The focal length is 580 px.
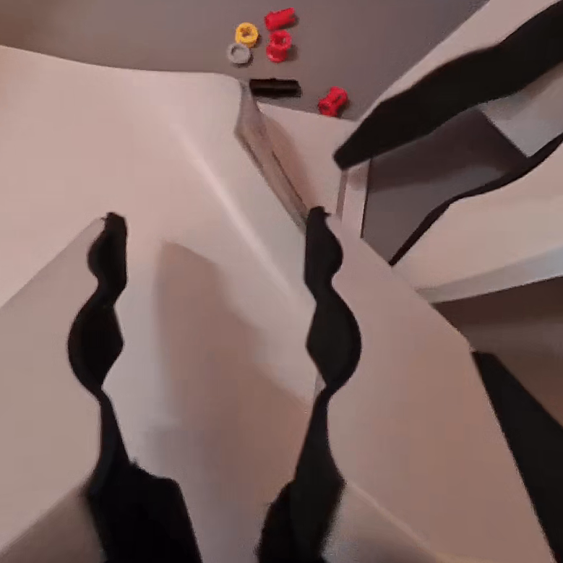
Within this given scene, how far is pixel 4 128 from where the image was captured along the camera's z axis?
0.568 feet

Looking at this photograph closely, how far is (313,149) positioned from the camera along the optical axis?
19.3 cm

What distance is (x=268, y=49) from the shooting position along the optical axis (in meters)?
0.197

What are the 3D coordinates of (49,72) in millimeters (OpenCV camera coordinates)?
(-76, -68, 180)

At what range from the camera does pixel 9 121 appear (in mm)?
174

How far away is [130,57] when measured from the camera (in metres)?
0.189

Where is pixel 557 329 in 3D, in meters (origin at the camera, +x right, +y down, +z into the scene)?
(0.087, 0.015, 0.197)

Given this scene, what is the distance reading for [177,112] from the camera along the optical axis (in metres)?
0.186

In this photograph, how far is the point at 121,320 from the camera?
16.7 cm

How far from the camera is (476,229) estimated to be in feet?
0.398

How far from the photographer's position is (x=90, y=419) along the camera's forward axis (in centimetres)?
7.9
